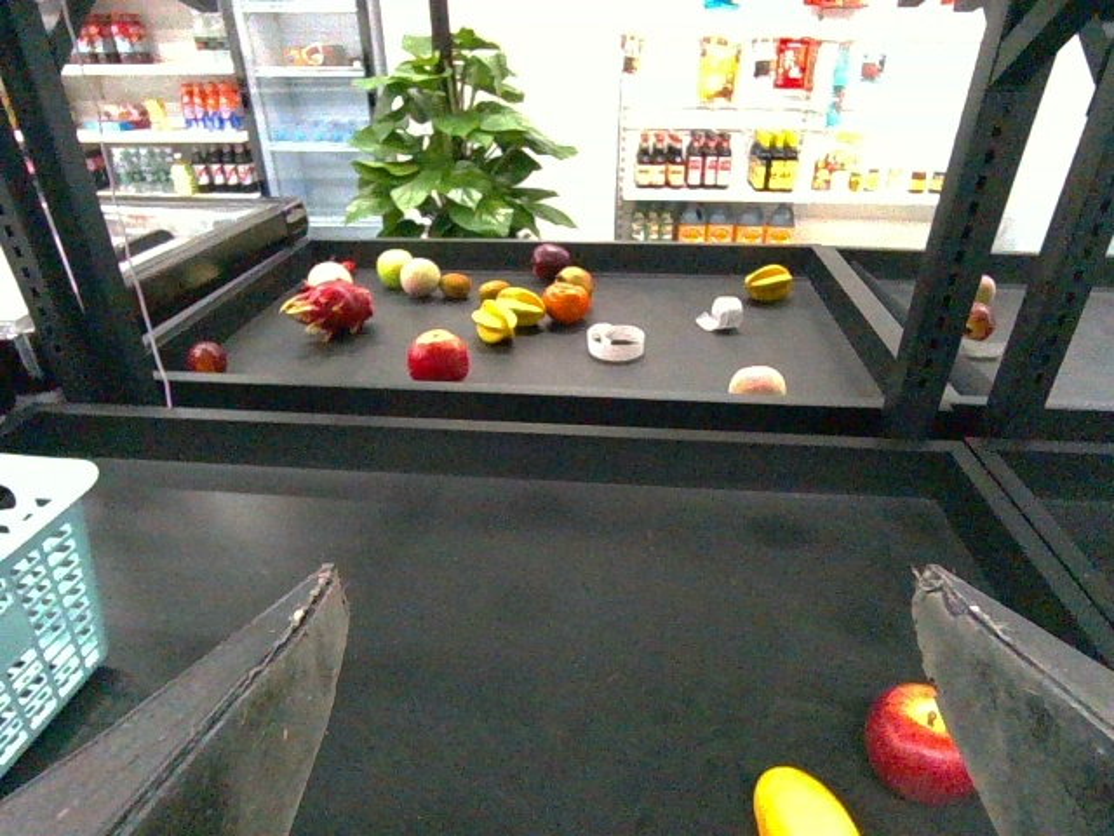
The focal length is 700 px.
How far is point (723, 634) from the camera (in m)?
0.652
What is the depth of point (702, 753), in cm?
54.7
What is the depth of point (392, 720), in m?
0.576
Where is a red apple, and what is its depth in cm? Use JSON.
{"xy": [909, 741], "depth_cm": 49.5}
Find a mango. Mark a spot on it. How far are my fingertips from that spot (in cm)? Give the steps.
Where the fingertips would meet: pixel (611, 582), depth ≈ 10.0 cm
Mango: pixel (805, 805), depth ≈ 46.5 cm
Forward = object depth - fingertip depth = 46.5 - 10.0 = 36.5 cm
Right of the fingertips ≈ 16.0 cm
Down from the fingertips ≈ 23.4 cm
Total distance = √(forward² + right² + down²) = √(36.5² + 16.0² + 23.4²) = 46.2 cm
